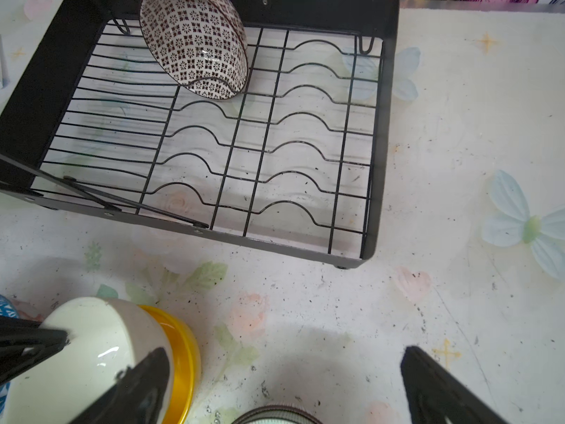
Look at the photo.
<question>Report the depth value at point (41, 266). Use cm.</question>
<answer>about 28.9 cm</answer>
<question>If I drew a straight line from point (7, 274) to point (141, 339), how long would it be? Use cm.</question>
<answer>about 27.1 cm</answer>
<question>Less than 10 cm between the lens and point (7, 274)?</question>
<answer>no</answer>
